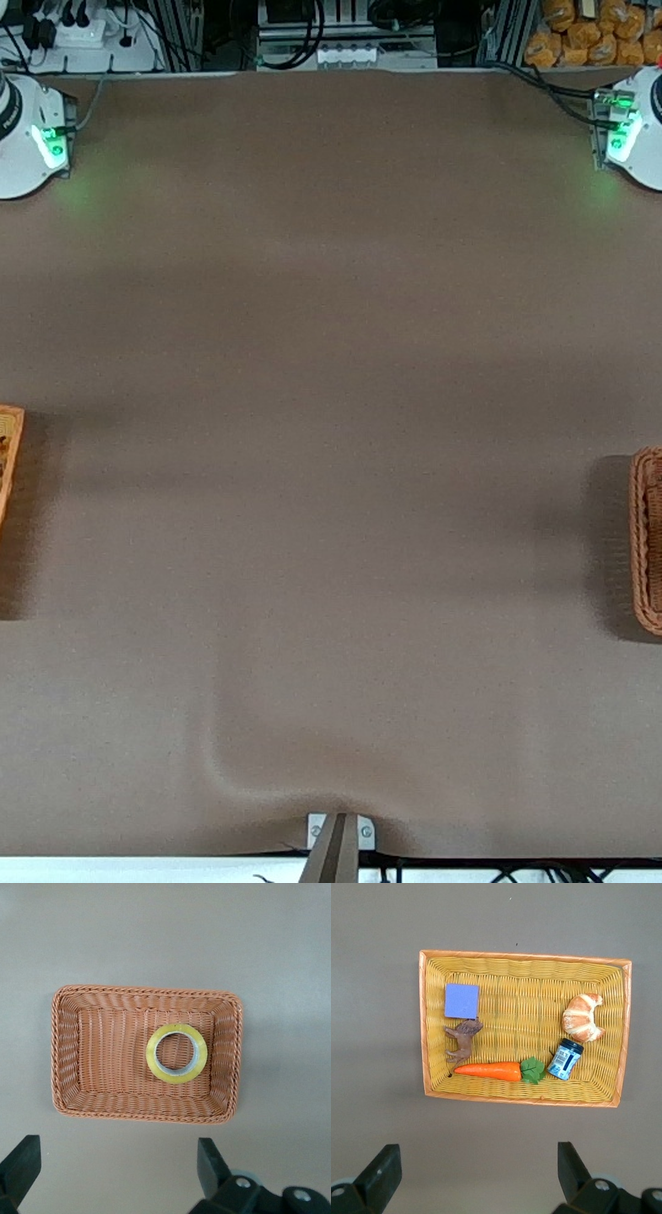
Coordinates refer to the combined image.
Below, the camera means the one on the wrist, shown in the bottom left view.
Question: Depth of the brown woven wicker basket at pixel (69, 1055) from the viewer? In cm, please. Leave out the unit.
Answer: 52.4

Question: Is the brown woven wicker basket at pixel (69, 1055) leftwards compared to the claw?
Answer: yes

